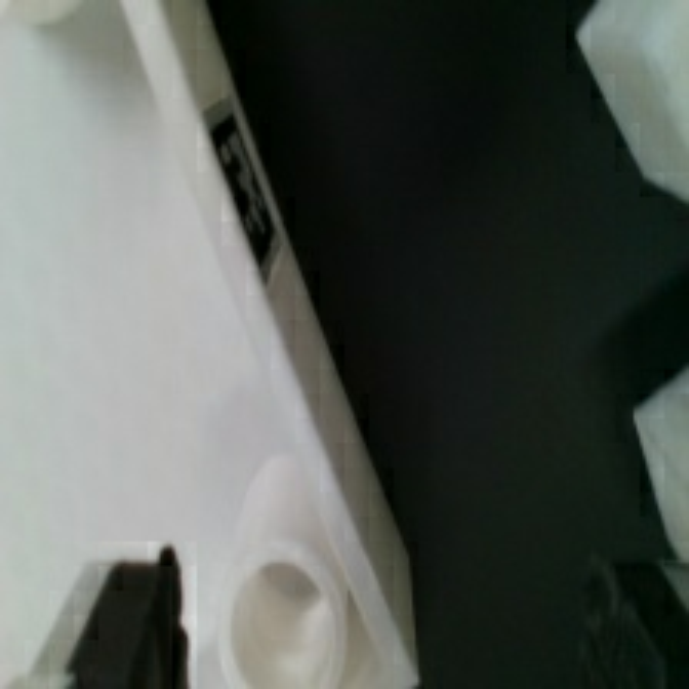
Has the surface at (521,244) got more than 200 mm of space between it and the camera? no
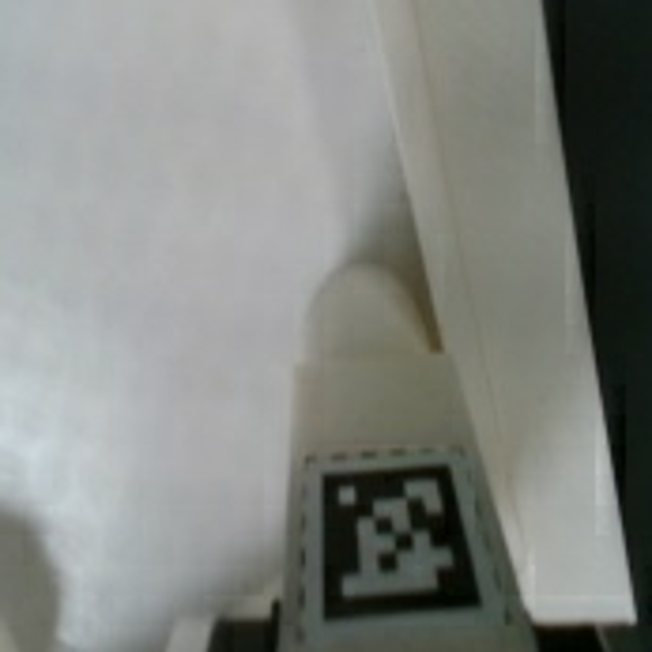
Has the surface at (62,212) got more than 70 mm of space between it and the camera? yes
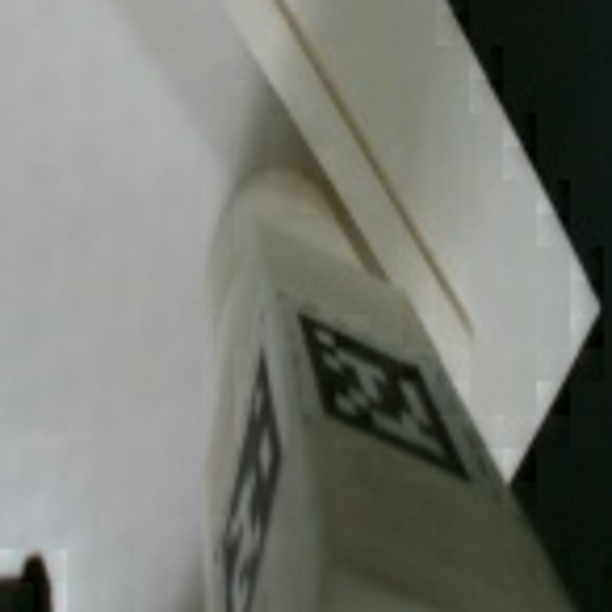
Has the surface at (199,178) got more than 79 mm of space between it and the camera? yes
